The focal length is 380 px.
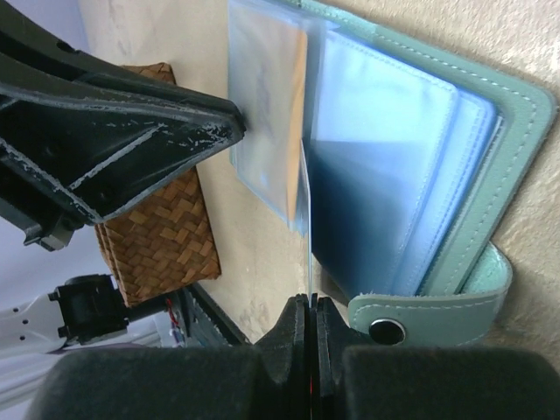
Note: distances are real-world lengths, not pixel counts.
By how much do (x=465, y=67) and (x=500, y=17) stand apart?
0.01 metres

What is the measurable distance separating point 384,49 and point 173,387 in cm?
11.2

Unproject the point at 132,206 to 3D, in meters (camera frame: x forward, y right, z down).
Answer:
(0.192, -0.071, -0.002)

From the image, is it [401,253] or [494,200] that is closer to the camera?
[494,200]

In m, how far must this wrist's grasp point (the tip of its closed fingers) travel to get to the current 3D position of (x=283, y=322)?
0.04

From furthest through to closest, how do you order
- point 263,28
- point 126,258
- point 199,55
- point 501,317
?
point 126,258 → point 199,55 → point 263,28 → point 501,317

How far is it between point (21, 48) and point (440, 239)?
18.0cm

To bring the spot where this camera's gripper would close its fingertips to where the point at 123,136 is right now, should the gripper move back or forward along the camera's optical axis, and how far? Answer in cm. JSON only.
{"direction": "forward", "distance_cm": 3.1}

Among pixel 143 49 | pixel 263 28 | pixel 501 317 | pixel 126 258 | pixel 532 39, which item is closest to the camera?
pixel 532 39

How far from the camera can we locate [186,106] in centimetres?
17.6

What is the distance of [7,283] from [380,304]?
0.87 metres

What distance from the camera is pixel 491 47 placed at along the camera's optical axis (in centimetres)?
8.9

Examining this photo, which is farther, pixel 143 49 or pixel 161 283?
pixel 143 49

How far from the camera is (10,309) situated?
477 millimetres

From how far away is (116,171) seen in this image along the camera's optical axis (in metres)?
0.19

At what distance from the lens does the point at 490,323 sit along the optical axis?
3.85 inches

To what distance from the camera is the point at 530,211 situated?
90 millimetres

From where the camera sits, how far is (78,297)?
52.3cm

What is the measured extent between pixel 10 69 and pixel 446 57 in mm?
155

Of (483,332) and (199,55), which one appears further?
(199,55)

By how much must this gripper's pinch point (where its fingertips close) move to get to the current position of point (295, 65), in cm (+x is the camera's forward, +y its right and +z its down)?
(0.1, -0.6, -9.3)

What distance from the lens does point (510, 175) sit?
0.294 feet

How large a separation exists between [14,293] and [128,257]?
24.37 inches

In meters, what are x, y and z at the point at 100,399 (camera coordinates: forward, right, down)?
(0.031, -0.014, 0.015)

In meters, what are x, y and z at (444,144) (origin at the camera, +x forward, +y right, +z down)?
(0.098, 0.044, -0.018)

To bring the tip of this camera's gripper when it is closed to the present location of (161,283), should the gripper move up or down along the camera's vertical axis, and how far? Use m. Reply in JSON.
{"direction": "down", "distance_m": 0.023}

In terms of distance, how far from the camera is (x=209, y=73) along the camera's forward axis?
0.826 feet
